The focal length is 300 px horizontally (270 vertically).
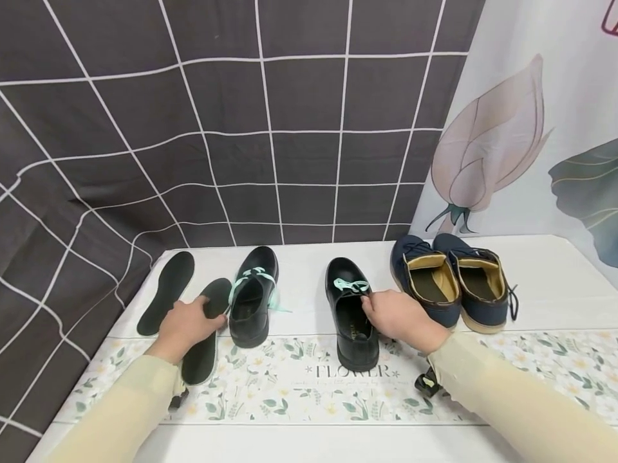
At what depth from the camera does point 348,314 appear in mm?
575

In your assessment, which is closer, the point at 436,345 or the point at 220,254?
the point at 436,345

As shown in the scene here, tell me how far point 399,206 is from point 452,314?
270 millimetres

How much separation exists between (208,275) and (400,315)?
44.1 cm

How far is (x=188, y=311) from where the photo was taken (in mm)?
533

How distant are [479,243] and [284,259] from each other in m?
0.463

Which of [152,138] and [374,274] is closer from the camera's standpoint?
[152,138]

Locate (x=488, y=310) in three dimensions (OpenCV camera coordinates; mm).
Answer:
(308, 152, 523)

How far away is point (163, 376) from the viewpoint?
1.369 feet

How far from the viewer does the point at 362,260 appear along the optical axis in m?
0.702

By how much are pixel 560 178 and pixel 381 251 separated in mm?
389

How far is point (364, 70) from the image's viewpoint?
466 millimetres

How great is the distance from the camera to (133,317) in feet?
2.007

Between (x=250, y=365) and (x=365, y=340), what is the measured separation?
0.704ft

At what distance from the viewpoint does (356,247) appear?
0.745 m

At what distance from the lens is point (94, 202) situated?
56.3 centimetres

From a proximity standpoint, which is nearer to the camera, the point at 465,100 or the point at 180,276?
the point at 465,100

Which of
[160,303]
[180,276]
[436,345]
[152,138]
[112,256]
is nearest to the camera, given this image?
[436,345]

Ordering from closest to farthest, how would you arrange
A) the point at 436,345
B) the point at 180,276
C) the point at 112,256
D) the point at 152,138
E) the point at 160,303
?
1. the point at 436,345
2. the point at 152,138
3. the point at 112,256
4. the point at 160,303
5. the point at 180,276

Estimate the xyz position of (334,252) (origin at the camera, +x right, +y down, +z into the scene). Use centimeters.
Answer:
(6.2, 5.6, 73.2)

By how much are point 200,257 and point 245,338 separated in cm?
28.9

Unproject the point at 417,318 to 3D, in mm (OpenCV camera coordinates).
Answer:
(163, 145, 457)

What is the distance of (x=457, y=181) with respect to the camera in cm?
64.1
